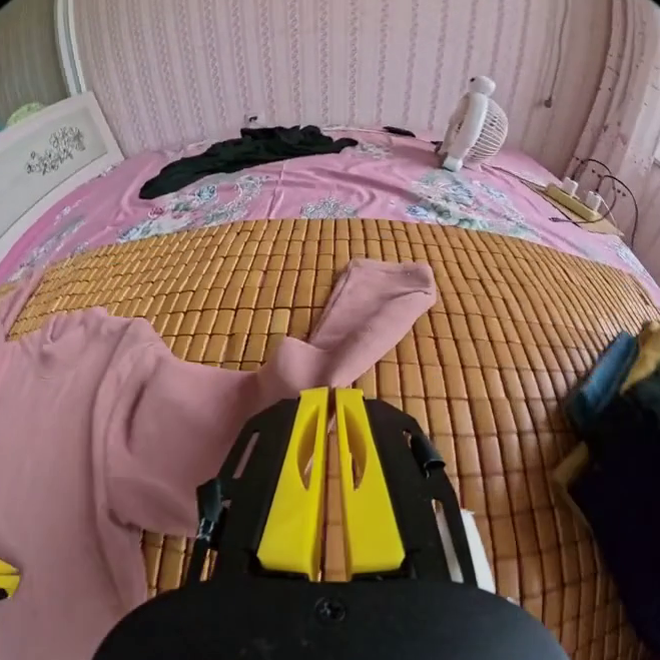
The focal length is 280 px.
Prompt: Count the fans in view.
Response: There is one fan.

Prompt: Please compute the straight-line distance between the flowered pink sheet at 372,184 and pixel 499,553. [centimetres]
Response: 80.2 cm.

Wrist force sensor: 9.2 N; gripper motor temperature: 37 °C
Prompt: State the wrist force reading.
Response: 9.2 N

Prompt: Checking: how far is the flowered pink sheet at 372,184 from my camera right now, in centimetres?
Response: 71.0 cm.

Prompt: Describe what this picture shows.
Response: A black gripper with yellow fingertips is over a pink long-sleeved top on a brown tiled mat, on a bed with a floral pink sheet, with dark clothing, a white fan and a power strip around it.

